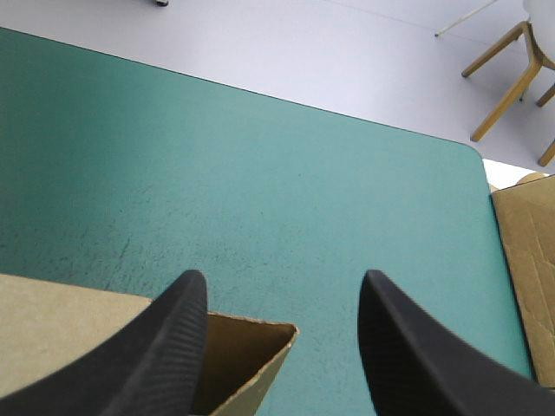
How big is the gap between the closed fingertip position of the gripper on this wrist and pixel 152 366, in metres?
0.053

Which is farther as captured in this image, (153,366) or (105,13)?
(105,13)

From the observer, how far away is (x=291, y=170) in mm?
608

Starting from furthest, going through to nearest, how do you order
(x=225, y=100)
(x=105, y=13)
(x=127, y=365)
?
(x=105, y=13), (x=225, y=100), (x=127, y=365)

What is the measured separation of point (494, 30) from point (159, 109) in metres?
2.323

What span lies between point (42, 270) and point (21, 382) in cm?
28.7

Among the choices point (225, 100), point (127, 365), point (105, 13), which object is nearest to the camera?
point (127, 365)

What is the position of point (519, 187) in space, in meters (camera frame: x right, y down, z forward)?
(0.352, -0.001, 0.628)

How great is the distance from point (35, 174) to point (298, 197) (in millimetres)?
325

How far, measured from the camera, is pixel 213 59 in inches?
66.69

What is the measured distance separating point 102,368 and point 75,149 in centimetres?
52.9

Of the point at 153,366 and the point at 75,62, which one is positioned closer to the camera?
the point at 153,366

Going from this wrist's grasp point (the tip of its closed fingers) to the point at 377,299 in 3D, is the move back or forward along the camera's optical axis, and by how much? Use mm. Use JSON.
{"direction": "back", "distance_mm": 21}

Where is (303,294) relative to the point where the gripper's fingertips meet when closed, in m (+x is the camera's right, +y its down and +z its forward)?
(0.031, 0.094, 0.387)

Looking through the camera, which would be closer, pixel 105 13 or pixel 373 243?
pixel 373 243

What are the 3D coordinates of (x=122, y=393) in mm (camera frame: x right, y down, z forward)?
(-23, 31, 65)

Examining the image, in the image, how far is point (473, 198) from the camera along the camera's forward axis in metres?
0.666

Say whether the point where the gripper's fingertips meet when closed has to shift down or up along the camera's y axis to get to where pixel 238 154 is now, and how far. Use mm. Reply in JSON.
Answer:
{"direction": "up", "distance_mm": 79}

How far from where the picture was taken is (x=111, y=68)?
63.3 centimetres

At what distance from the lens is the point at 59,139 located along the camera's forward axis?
0.547 m

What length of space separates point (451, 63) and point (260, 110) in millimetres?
1743

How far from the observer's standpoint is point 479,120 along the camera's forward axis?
6.258ft

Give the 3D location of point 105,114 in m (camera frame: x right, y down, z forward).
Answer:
(-0.232, -0.099, 0.585)

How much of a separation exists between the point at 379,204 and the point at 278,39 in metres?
1.426

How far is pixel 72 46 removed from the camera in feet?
2.091

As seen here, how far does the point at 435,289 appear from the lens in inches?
21.91

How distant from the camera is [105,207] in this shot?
51.2 centimetres
